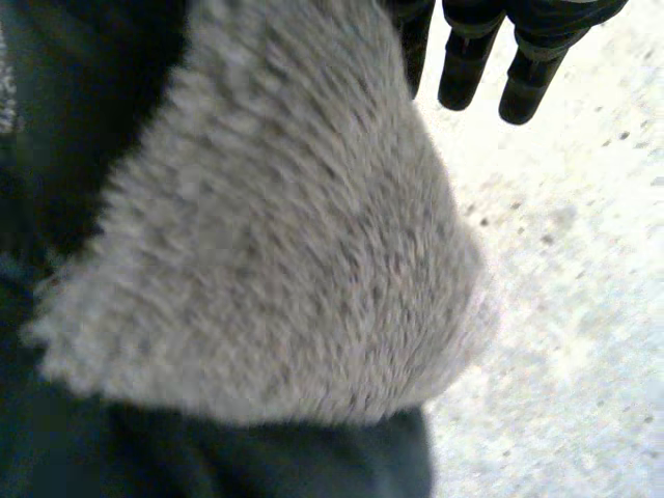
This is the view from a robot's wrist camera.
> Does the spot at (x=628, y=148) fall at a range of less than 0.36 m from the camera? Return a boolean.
False
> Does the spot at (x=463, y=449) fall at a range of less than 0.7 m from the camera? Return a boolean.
True
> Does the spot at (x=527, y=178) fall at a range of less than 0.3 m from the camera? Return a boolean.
False
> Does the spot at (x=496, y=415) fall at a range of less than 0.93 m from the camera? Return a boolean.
True
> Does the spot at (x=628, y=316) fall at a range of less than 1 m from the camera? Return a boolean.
True
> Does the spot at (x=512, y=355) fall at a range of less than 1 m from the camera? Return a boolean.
True
